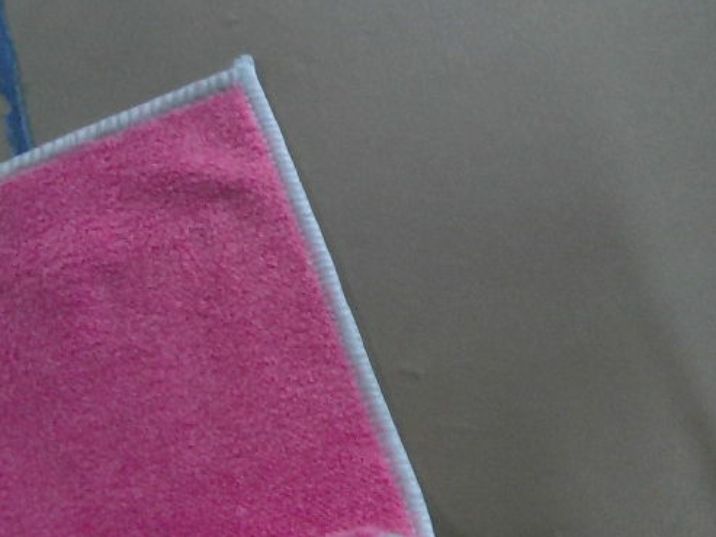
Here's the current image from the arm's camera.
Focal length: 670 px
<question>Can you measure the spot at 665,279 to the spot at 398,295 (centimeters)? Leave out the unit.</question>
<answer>7.9</answer>
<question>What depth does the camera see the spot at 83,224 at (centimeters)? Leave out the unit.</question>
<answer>22.0</answer>
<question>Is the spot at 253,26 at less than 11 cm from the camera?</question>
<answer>Nope.</answer>
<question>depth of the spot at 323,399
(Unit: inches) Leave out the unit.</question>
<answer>8.3</answer>
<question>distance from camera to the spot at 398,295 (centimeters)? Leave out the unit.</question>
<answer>21.2</answer>
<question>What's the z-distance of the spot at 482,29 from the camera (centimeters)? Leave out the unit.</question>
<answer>21.2</answer>
